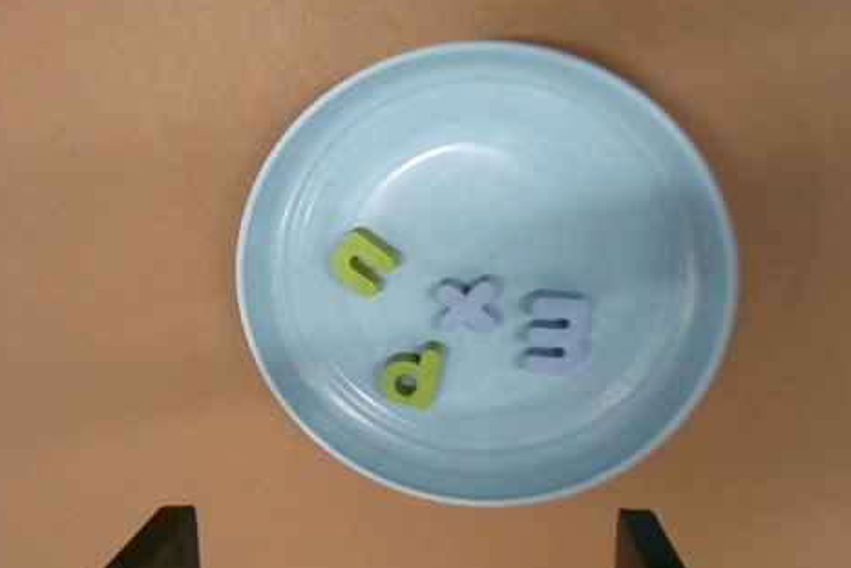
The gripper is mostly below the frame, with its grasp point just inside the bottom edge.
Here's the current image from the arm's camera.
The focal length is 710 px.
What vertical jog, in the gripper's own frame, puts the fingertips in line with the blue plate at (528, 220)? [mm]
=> up: 76 millimeters
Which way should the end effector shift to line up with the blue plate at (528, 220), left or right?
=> right
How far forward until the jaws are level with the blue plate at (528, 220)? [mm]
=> approximately 137 millimeters
